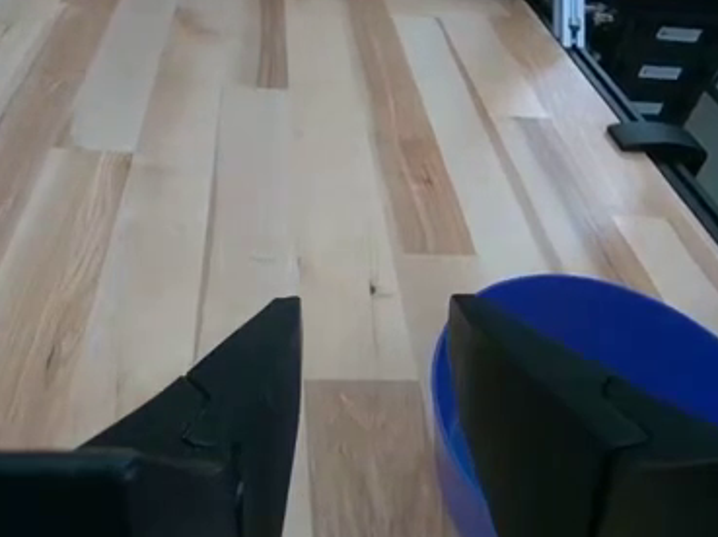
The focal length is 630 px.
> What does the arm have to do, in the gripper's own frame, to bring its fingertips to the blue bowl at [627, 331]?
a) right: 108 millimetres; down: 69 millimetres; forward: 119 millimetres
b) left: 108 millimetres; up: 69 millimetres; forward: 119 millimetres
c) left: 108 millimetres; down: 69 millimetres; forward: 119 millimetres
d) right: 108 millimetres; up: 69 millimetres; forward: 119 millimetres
a
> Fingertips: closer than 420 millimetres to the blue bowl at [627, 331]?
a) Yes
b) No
a
